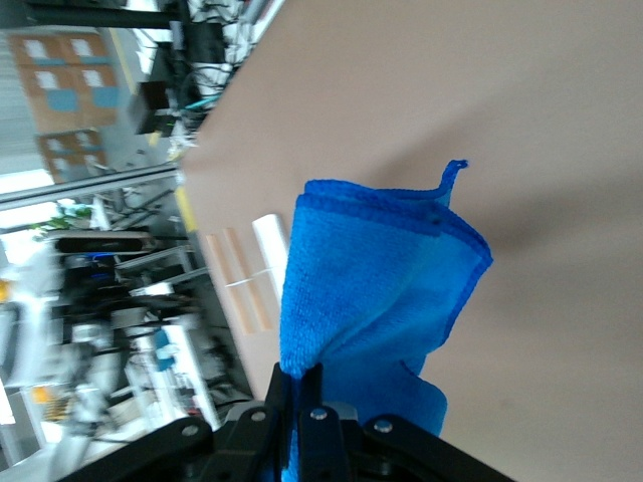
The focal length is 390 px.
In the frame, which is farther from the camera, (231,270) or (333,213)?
(231,270)

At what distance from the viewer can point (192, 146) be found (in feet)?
3.946

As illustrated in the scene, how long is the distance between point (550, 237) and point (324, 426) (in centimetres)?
39.0

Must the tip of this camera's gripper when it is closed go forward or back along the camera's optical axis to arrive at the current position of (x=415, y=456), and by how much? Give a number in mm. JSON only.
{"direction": "back", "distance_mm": 68}

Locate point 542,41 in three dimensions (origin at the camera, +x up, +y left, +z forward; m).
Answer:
(0.190, -0.206, 0.363)

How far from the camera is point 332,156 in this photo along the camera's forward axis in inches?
26.21

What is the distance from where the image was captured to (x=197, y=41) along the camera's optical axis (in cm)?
94.8

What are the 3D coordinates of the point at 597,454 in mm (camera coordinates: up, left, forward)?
(-240, -310, 437)

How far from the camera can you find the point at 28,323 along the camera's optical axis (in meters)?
0.373

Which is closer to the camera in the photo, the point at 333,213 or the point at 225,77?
the point at 333,213

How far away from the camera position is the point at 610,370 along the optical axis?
40.4 centimetres

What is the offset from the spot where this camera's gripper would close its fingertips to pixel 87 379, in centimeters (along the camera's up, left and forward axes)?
(-7.4, 21.9, 21.2)

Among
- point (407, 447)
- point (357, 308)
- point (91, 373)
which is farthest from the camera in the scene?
point (91, 373)

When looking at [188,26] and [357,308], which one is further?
[188,26]

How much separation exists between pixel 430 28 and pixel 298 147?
340mm

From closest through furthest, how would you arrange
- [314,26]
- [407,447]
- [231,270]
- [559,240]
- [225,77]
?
[407,447] < [559,240] < [314,26] < [225,77] < [231,270]

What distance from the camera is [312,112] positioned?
2.207ft

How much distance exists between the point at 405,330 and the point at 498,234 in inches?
13.51

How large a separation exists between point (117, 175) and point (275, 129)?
0.803 metres

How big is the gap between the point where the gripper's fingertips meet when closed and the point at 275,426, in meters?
0.051

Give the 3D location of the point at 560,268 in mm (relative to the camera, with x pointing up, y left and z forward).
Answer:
(-28, -253, 414)

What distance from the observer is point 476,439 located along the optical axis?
57.2 cm

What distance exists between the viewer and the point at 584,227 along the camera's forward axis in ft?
1.254

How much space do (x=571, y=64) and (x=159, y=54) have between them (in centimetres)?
112.3

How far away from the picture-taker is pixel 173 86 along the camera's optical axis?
3.706ft

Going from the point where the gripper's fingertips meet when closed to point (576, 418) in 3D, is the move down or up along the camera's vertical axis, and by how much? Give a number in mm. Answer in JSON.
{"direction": "down", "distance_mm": 144}

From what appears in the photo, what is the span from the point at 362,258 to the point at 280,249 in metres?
0.757
